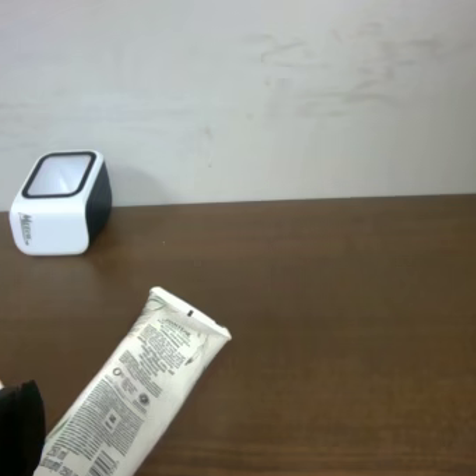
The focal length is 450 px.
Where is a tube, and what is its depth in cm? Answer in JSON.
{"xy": [110, 427], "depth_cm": 25.9}
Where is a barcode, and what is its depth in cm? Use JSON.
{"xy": [103, 466], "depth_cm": 24.4}
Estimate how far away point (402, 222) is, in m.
0.553
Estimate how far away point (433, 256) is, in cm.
47.9
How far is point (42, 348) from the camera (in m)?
0.384
